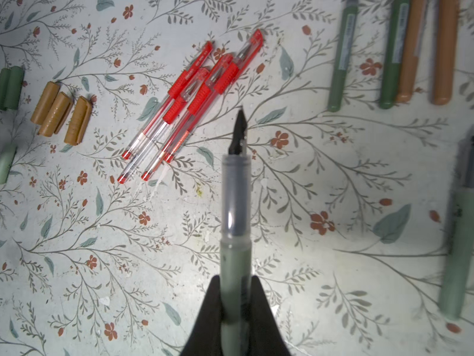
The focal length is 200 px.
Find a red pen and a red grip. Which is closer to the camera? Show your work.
Red pen: at (147, 132), depth ≈ 22.3 cm
Red grip: at (204, 92), depth ≈ 19.7 cm
Compare the depths: 19.7 < 22.3
Answer: red grip
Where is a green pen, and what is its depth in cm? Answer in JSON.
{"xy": [348, 26], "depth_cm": 16.1}
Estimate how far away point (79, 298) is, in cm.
23.5
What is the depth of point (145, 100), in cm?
22.9
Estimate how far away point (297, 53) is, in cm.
18.3
